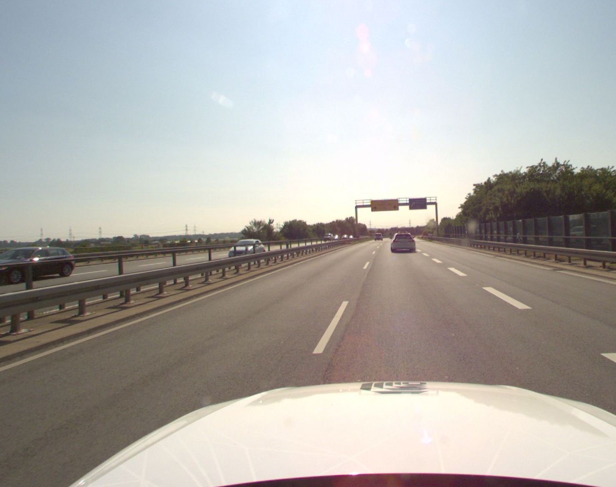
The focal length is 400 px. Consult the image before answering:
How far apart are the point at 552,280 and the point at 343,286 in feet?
20.4

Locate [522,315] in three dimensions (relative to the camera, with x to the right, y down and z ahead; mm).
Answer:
(3766, 1268, 6529)

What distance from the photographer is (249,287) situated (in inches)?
491

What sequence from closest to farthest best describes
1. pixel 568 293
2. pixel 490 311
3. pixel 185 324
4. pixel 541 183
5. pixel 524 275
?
pixel 490 311 → pixel 185 324 → pixel 568 293 → pixel 524 275 → pixel 541 183

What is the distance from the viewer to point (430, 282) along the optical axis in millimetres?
11811

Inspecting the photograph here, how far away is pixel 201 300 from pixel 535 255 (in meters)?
16.4

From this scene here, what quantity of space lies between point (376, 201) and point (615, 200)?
39672mm

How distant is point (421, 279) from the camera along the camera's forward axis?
12776mm

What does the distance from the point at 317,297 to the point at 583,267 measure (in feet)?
33.8

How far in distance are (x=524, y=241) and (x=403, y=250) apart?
339 inches

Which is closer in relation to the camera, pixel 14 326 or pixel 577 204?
pixel 14 326

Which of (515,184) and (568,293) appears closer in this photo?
(568,293)

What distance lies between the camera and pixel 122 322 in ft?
26.6

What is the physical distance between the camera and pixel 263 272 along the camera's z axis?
1666 centimetres

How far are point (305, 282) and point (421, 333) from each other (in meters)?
7.43

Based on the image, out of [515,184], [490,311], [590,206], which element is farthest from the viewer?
[515,184]

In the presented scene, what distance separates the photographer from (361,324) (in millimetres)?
6712

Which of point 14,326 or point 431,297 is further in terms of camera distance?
point 431,297

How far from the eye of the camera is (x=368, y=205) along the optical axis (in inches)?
2986

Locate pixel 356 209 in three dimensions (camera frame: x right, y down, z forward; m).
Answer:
(9.61, -6.43, 76.52)

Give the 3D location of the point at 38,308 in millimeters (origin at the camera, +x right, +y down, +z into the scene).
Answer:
(-3958, 960, 7126)

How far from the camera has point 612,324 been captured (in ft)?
18.4

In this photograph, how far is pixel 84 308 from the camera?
31.3 ft
